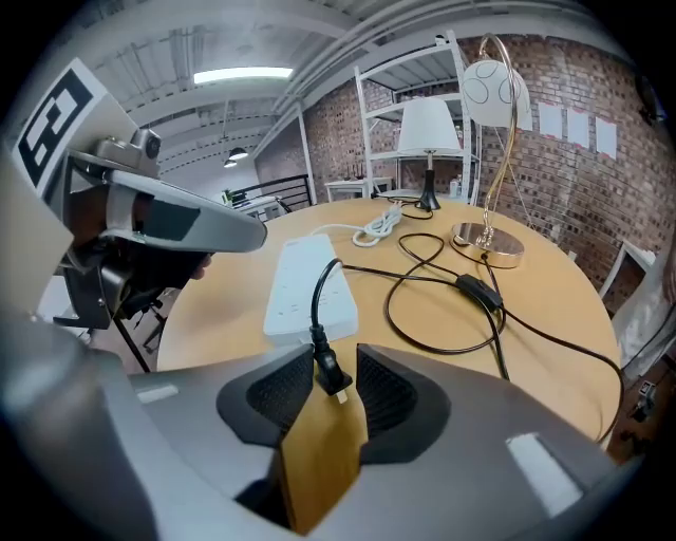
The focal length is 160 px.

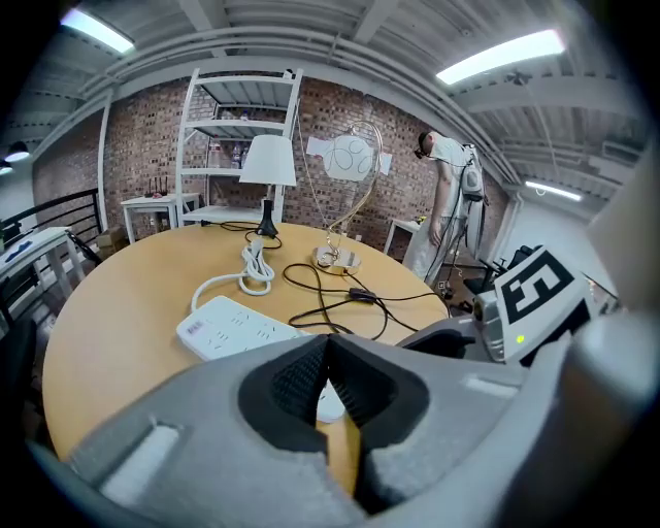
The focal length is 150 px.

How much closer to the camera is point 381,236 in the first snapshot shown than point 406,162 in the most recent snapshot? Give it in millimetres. 1636
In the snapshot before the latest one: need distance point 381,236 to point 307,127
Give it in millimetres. 3688
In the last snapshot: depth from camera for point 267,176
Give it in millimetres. 451
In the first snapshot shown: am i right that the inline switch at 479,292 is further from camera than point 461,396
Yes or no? Yes.
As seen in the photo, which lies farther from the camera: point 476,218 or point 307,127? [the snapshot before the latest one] point 307,127
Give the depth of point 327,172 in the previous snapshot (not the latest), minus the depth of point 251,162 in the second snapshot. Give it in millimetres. 2351
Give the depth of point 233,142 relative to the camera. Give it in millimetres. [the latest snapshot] 1362
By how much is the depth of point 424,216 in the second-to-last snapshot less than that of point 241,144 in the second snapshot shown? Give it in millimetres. 963
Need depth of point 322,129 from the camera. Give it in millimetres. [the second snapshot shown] 1548
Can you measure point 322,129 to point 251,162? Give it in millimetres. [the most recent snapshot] 1692
